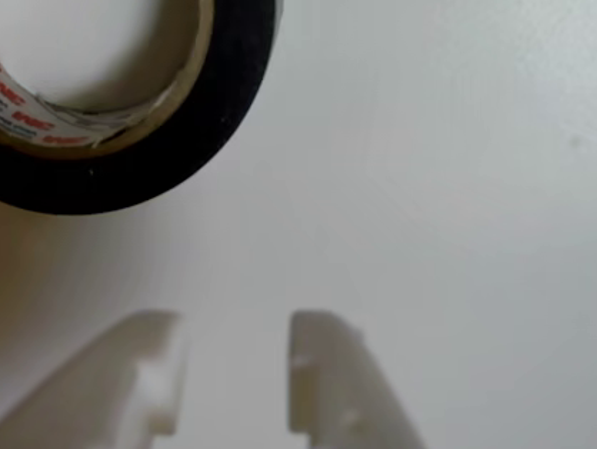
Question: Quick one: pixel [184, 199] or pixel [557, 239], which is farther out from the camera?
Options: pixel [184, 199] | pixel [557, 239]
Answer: pixel [557, 239]

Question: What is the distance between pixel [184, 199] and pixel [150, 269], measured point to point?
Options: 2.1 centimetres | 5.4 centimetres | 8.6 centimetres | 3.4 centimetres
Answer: 3.4 centimetres

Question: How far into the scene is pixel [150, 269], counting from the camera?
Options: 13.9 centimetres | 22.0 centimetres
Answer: 13.9 centimetres

